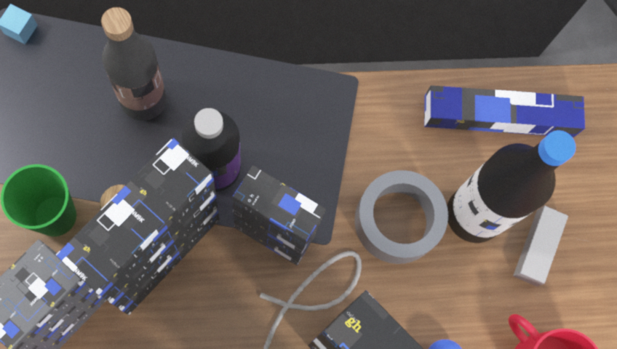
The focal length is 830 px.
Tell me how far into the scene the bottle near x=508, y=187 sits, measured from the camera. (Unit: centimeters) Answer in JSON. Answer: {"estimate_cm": 86.3}
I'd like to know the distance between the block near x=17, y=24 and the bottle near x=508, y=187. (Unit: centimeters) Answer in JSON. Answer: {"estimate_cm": 64.3}
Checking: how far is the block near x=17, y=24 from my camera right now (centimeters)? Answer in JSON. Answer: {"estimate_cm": 105.6}
